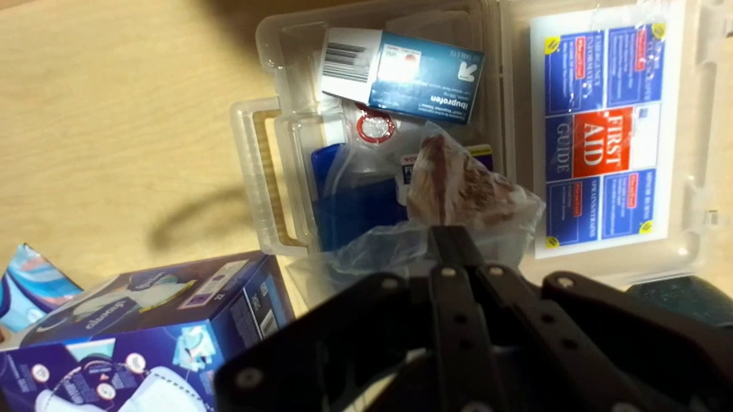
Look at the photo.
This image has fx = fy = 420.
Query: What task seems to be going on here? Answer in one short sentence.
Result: The gripper seems to be packing or unpacking a first aid kit.
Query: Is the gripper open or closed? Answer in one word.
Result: Closed
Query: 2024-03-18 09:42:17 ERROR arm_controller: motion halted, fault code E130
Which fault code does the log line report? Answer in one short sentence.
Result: The log line reports fault code E130.
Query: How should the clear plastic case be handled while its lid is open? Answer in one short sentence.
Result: Keep it level and support it from below so that nothing spills out.
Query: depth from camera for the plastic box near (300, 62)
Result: 32.6 cm
